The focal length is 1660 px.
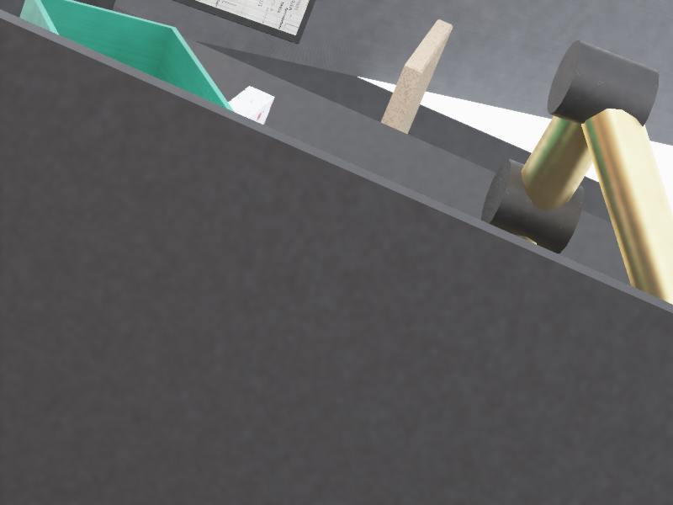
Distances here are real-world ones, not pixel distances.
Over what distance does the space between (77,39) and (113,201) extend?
86.1 cm

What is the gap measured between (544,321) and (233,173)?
0.26 m

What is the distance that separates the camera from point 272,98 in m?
2.32

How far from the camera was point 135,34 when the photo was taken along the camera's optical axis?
2.14 metres

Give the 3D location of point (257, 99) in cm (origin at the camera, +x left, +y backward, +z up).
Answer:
(10.9, -228.4, 21.0)

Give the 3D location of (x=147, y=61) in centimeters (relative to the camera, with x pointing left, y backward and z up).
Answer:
(24.6, -216.4, 24.8)

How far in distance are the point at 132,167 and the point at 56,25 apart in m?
0.86

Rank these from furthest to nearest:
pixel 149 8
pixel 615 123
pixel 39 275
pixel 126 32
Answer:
pixel 149 8 > pixel 126 32 > pixel 615 123 > pixel 39 275

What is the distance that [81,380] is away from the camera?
1.35 metres

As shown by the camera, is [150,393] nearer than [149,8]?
Yes

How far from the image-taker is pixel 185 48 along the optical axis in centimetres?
209.6

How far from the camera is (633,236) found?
5.997 ft

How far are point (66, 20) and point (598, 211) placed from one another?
13.542ft

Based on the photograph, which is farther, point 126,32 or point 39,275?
point 126,32

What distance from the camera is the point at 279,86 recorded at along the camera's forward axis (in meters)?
2.71

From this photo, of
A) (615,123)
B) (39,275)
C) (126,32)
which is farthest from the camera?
(126,32)

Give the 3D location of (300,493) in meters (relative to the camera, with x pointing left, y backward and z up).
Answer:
(0.029, -1.350, -0.196)

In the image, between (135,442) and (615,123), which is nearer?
(135,442)

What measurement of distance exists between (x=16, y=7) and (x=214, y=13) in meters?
0.34

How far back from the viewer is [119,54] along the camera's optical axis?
7.040ft

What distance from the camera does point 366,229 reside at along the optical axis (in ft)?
4.17

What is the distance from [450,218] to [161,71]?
977mm

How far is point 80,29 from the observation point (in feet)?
6.93
